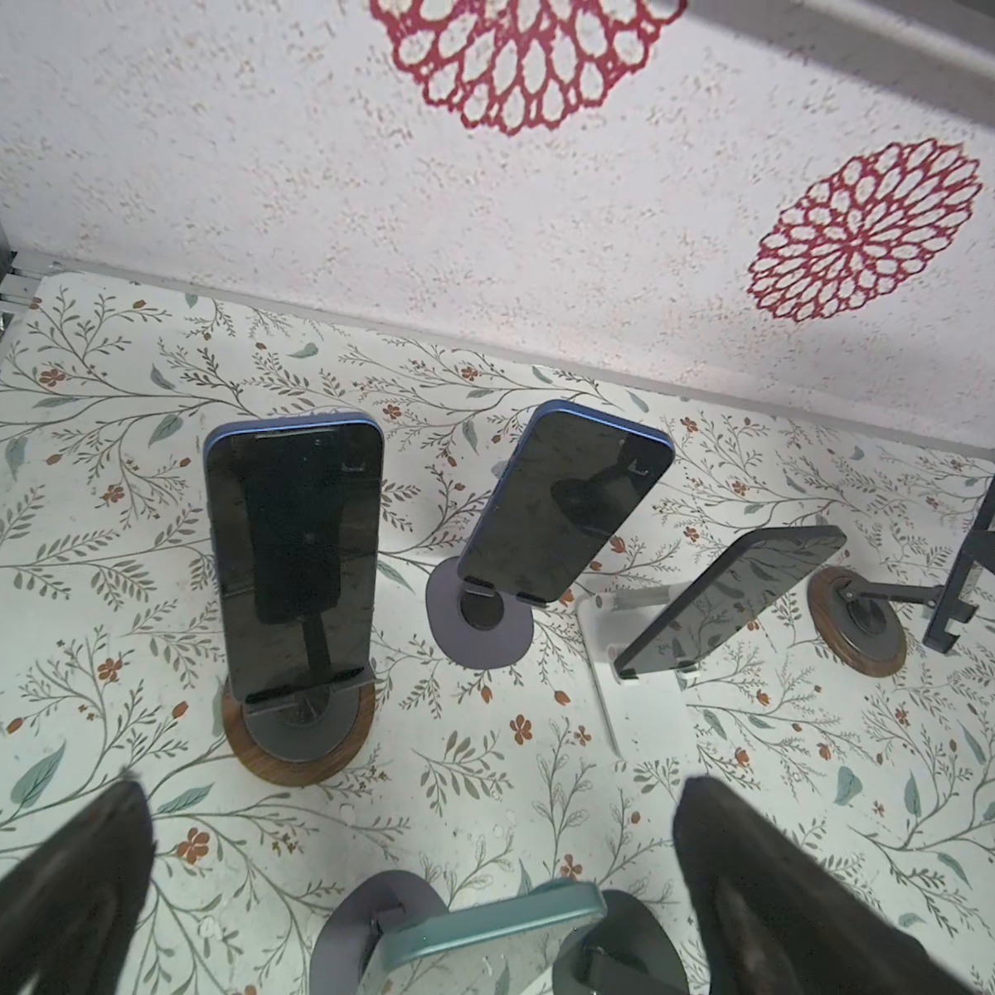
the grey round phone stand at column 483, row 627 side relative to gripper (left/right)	right
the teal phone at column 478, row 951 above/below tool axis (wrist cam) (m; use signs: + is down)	0.097
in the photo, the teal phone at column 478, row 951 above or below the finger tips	below
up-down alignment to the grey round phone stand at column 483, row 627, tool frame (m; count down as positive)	0.174
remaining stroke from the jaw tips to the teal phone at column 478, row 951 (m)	0.027
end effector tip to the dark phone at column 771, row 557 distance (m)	0.269
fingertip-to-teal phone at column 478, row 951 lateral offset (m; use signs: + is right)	0.018
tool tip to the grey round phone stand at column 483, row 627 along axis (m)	0.258
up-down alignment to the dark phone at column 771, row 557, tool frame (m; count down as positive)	0.071
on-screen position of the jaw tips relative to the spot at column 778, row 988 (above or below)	above
